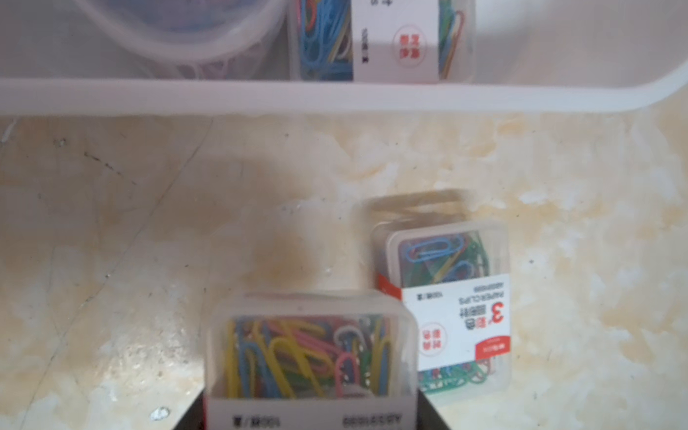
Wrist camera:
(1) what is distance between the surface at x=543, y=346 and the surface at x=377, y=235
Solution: That's roughly 11.3 centimeters.
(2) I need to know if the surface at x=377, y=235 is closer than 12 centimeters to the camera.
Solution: nope
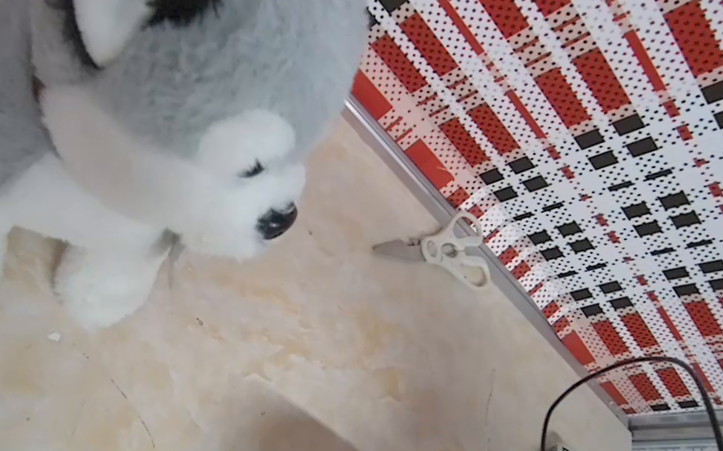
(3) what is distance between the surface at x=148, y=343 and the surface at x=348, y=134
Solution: That's roughly 29.3 centimeters.
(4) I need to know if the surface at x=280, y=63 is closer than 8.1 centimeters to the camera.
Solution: nope
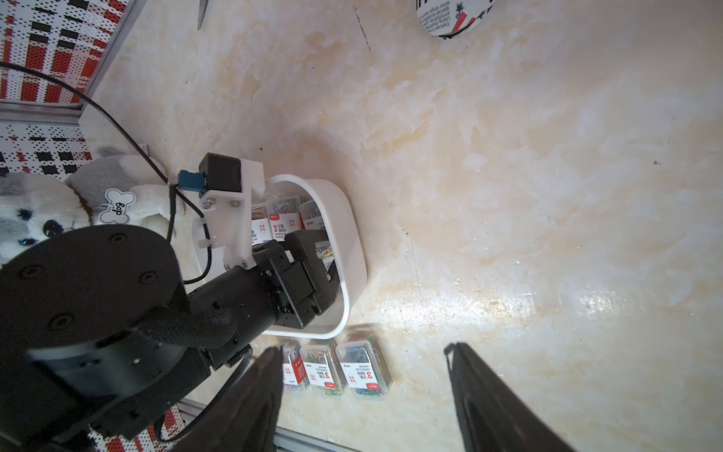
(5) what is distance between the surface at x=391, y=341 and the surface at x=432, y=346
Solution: That's roughly 5.0 centimeters.
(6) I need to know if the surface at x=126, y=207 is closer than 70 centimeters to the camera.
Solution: yep
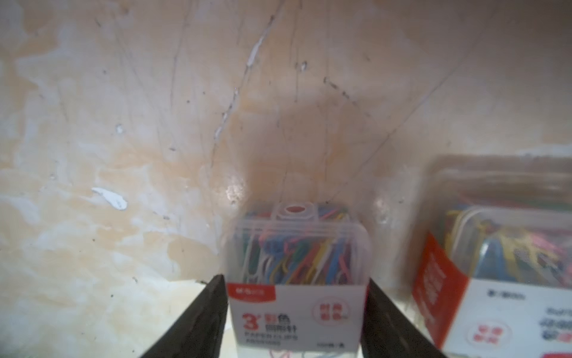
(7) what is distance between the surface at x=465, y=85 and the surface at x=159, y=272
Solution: That's roughly 15.7 centimeters.
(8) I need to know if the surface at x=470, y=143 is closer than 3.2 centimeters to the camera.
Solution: nope
